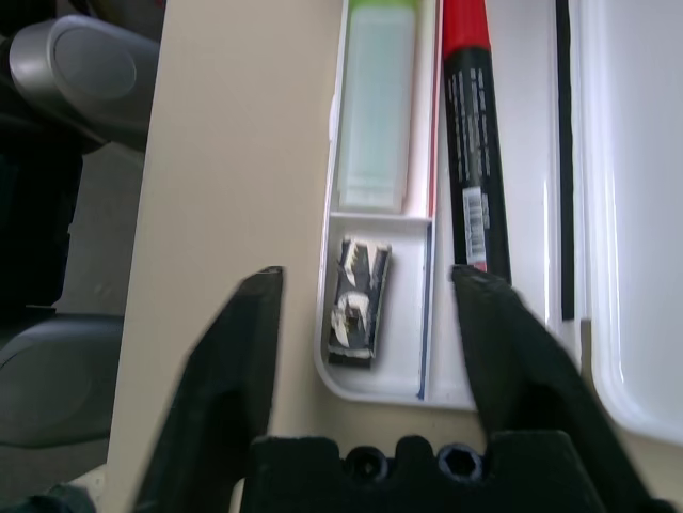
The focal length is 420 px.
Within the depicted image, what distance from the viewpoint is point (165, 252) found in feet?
0.539

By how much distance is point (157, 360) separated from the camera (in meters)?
0.156

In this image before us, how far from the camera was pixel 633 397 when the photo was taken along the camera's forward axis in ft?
0.390

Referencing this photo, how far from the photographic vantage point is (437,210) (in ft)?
0.512

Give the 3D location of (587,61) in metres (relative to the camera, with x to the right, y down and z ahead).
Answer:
(0.093, -0.071, 0.153)

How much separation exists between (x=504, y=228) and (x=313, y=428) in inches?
3.78

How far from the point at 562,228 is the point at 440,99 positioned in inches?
2.64

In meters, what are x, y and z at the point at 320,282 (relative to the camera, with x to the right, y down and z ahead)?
(-0.005, 0.010, 0.154)

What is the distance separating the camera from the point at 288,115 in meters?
0.171

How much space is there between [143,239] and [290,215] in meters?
0.060

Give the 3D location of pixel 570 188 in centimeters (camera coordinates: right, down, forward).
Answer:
(8.4, -2.4, 14.9)

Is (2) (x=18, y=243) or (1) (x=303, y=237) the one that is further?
(2) (x=18, y=243)

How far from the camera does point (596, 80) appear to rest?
15.0cm

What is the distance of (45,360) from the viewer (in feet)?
0.929

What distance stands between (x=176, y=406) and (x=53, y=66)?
0.330 metres

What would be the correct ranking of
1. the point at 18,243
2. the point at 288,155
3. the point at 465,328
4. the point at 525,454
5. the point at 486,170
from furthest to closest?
the point at 18,243
the point at 288,155
the point at 486,170
the point at 465,328
the point at 525,454

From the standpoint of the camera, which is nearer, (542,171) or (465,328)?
(465,328)

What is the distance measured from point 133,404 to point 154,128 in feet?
0.361

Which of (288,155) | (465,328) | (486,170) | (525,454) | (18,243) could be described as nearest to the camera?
(525,454)

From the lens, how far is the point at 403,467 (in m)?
0.059

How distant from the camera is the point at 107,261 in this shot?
2.823ft

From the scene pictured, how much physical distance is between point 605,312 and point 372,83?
11.6 cm

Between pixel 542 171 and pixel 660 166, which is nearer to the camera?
pixel 660 166
